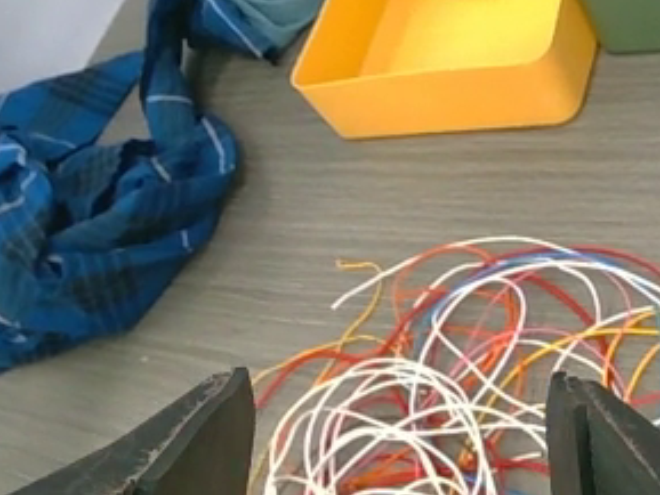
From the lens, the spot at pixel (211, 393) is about 131 mm away.
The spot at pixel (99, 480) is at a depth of 97 mm.
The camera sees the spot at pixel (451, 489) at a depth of 428 mm.
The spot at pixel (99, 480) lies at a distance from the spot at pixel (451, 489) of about 354 mm.
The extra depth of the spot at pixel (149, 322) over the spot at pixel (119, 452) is 523 mm.
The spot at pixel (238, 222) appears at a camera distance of 634 mm.
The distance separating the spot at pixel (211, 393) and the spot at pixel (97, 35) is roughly 898 mm.
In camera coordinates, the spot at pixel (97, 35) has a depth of 967 mm.
